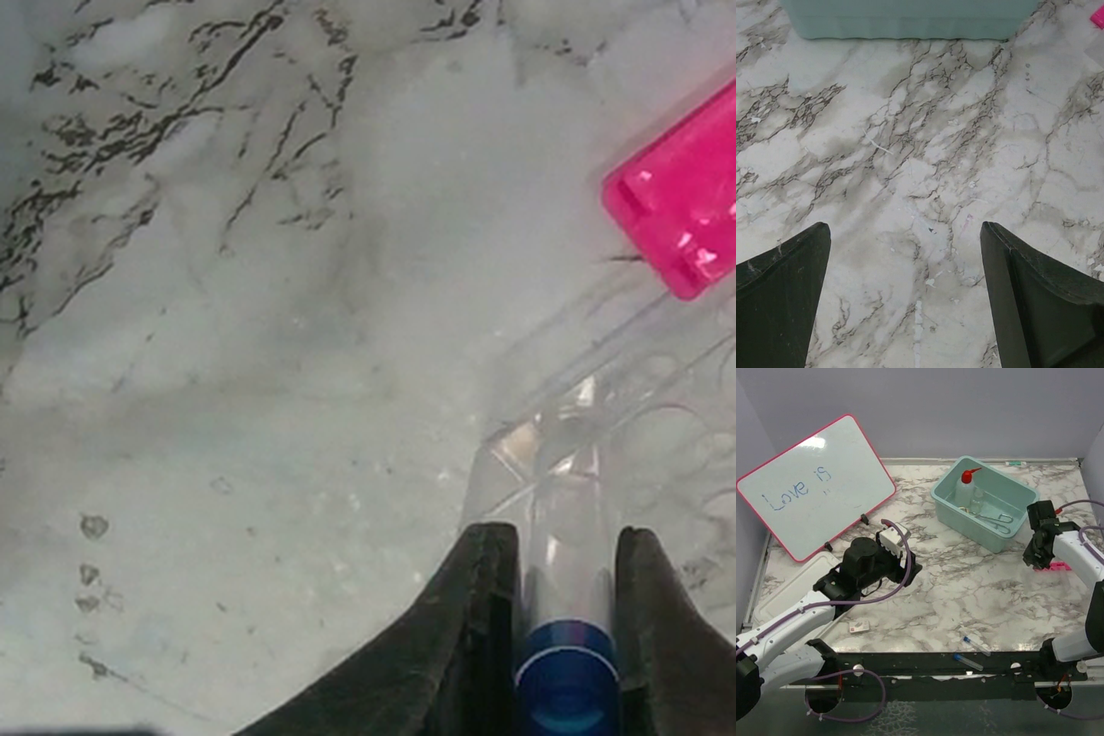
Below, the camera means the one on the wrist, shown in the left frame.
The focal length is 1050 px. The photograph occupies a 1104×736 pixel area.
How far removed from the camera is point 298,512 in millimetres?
215

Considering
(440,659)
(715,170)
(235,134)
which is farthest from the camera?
(235,134)

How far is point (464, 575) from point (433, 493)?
0.290ft

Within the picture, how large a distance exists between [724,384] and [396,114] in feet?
0.25

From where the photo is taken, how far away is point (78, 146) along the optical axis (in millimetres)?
195

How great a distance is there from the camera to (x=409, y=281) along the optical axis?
0.19 m

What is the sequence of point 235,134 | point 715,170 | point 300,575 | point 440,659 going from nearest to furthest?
1. point 440,659
2. point 715,170
3. point 235,134
4. point 300,575

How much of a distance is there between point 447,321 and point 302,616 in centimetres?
7.4

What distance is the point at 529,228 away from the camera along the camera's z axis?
18.4 cm

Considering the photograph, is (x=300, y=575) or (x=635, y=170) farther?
(x=300, y=575)

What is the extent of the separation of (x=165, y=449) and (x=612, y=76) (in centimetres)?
11.0

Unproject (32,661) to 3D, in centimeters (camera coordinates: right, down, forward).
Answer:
(-7.0, 6.3, 24.2)

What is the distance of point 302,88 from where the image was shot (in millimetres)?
183

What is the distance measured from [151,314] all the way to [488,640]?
120 mm

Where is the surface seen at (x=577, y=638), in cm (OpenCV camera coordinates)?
(2.4, 3.1, 11.6)

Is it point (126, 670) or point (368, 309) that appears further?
point (126, 670)

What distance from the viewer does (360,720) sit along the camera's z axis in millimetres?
81

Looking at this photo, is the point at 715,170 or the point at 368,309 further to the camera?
the point at 368,309

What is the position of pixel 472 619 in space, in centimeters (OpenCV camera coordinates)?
(1.1, 2.5, 10.5)

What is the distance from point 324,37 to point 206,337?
2.31 inches

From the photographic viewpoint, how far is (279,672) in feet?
0.76

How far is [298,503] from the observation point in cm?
21.4

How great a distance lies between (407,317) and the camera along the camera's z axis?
0.639 feet
